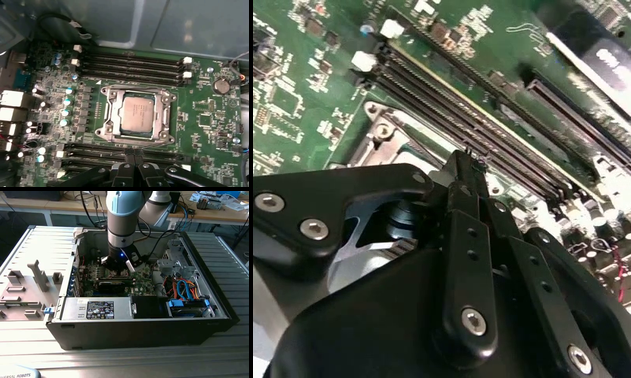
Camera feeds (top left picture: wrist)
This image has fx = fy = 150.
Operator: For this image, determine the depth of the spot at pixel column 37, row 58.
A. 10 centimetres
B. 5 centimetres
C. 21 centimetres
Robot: C.
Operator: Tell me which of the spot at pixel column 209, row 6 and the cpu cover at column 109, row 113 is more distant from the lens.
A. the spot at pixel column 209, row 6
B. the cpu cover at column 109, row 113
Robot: B.
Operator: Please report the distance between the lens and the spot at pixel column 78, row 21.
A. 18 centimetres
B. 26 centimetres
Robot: A.
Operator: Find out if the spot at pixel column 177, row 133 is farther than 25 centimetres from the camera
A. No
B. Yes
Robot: A.
